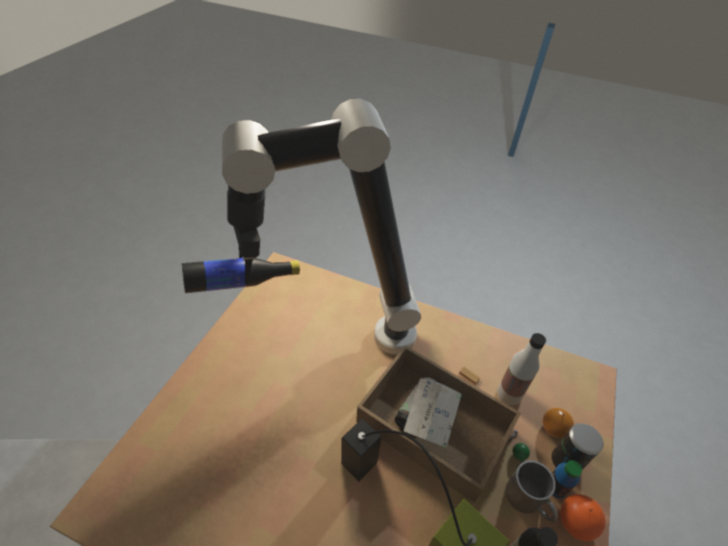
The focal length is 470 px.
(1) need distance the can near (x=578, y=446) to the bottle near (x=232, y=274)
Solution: roughly 767 millimeters
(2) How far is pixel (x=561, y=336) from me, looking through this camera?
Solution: roughly 2341 millimeters
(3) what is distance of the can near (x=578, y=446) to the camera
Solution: roughly 929 millimeters
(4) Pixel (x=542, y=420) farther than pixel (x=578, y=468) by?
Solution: roughly 150 millimeters
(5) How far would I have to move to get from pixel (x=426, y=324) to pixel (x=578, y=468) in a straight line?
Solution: roughly 501 millimeters
